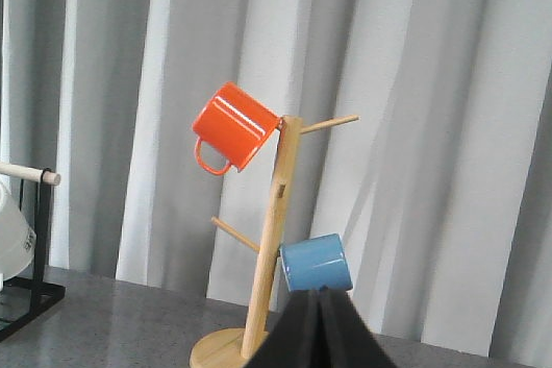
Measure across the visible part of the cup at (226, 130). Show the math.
Real span ≈ 6.7 cm
Opposite edges: (202, 111), (255, 153)
Span in pixels = √((255 - 202)² + (153 - 111)²) = 68 px
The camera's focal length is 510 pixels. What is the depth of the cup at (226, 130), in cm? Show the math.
Distance = focal length × real span / span in pixels = 510 × 6.7 / 68 = 50.2 cm
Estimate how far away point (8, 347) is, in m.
0.549
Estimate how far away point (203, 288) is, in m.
0.771
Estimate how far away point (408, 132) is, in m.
0.669
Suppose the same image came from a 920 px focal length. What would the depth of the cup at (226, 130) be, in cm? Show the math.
Distance = focal length × real span / span in pixels = 920 × 6.7 / 68 = 90.6 cm
